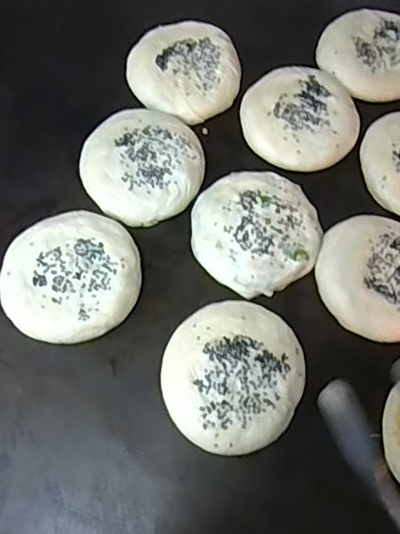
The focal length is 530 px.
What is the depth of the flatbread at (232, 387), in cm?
45.2
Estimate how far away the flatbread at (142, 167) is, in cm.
53.0
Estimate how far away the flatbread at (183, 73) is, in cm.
57.6
